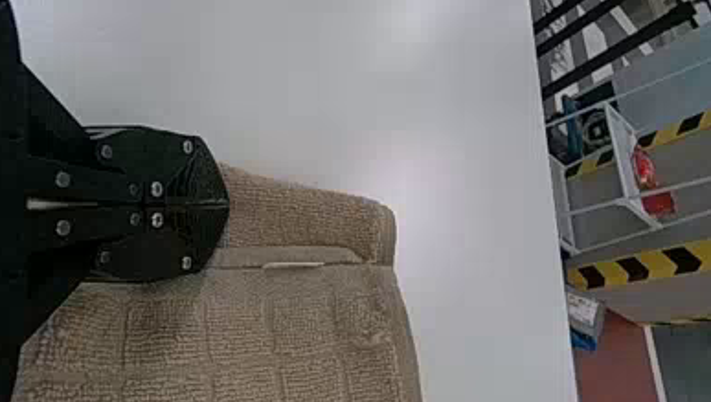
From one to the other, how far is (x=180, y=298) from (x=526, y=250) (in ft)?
1.02

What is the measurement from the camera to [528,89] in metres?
0.51

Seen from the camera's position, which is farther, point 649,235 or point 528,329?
point 649,235

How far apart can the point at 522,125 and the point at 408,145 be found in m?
0.21

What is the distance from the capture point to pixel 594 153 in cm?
218.9

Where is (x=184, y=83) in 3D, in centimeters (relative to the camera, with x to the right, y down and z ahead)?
(-9.7, -6.7, 22.6)

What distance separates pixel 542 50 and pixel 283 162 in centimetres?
231.4

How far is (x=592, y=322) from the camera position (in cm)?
174.7

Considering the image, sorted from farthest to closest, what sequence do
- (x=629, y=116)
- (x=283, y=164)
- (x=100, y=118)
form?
(x=629, y=116) > (x=283, y=164) > (x=100, y=118)

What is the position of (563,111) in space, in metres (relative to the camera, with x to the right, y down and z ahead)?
(1.334, -0.579, 2.535)

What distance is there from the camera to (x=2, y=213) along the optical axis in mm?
97

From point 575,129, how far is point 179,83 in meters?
2.62

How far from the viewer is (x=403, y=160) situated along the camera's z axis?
31.6 cm

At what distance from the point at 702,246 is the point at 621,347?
81.4 cm

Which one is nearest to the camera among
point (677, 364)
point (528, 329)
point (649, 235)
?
point (528, 329)

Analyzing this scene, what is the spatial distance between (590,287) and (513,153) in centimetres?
191.5

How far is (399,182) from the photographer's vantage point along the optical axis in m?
0.30

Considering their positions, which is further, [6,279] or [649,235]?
[649,235]

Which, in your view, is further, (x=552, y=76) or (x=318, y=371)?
(x=552, y=76)

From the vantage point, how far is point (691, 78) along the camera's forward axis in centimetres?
193.7

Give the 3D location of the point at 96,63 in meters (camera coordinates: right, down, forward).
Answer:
(-0.130, -0.069, 0.200)

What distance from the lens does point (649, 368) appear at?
2238mm

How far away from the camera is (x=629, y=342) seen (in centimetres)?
220.8
